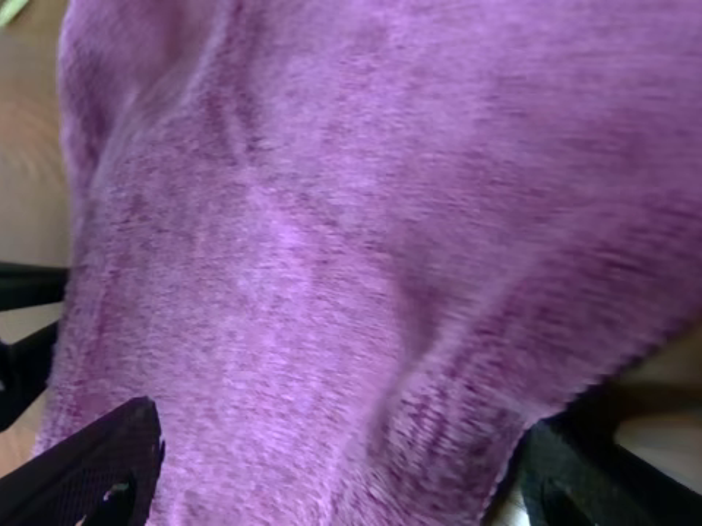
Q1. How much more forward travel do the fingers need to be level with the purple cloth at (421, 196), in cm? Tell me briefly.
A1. Roughly 3.4 centimeters ahead of the tips.

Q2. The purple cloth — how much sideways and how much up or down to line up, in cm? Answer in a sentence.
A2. You'd go 2.0 centimeters to the right and 3.9 centimeters up.

